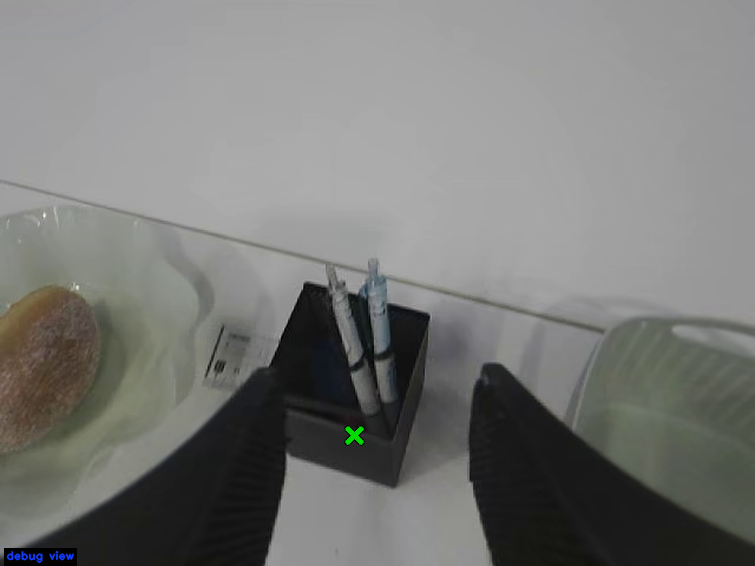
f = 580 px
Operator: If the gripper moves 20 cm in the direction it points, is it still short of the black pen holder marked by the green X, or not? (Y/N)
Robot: N
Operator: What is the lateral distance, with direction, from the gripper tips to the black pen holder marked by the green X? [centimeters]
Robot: 0.8 cm left
